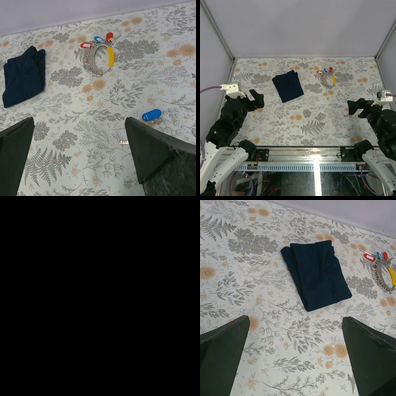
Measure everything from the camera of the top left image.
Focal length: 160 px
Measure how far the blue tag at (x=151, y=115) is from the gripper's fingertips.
0.312 m.
